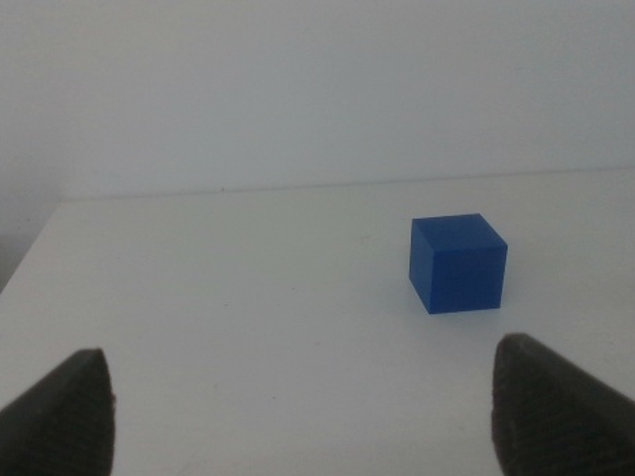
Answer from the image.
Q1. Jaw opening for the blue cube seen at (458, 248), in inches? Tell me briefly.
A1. The width across the blue cube seen at (458, 248) works out to 2.7 in.

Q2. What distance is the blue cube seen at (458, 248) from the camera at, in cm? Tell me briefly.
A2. The blue cube seen at (458, 248) has a depth from the camera of 42.1 cm.

